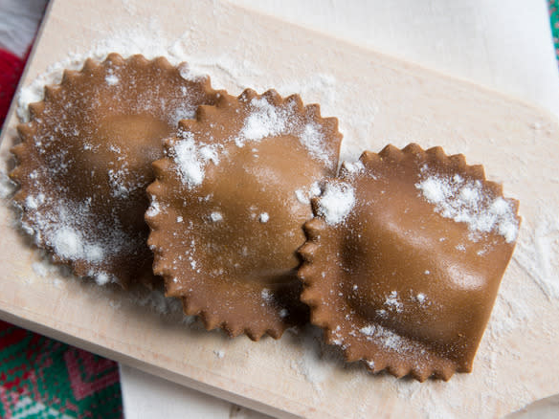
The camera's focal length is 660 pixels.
The chocolate ravioli located at [239, 209] is how far from the camera, in centimetres?
Answer:
16.4
Estimate the physical length of the chocolate ravioli located at [239, 209] from the picture. Answer in centimetres.
Answer:
6.2
